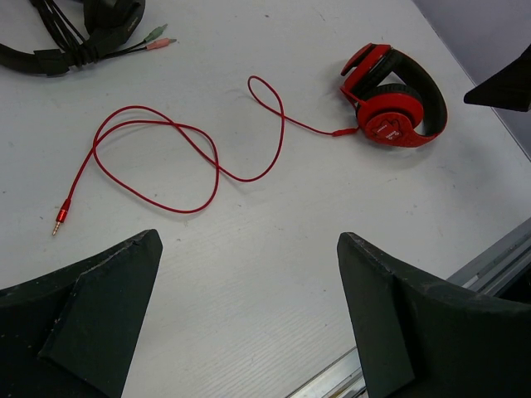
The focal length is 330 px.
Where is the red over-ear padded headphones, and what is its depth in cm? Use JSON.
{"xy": [390, 109], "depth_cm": 43.4}
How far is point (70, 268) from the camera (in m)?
0.098
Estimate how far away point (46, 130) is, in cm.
34.2
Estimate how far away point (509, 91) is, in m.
0.408
